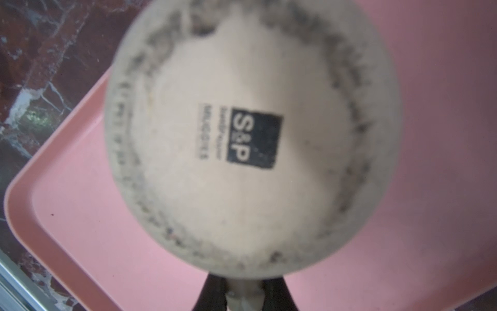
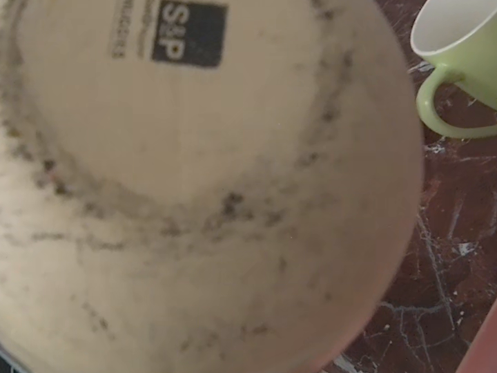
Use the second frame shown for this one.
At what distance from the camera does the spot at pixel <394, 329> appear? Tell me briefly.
15.3 in from the camera.
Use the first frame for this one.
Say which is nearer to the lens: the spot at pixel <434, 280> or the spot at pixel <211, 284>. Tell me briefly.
The spot at pixel <211, 284>.
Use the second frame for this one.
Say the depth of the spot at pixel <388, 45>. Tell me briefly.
3.1 in from the camera.
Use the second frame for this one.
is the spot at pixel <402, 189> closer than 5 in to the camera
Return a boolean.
true
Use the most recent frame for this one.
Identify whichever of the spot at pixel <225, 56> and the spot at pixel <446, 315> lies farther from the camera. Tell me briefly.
Farther: the spot at pixel <446, 315>
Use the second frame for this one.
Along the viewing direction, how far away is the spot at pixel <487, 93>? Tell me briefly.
Maybe 13.8 in.
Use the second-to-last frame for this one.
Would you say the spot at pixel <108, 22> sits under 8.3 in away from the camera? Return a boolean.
true
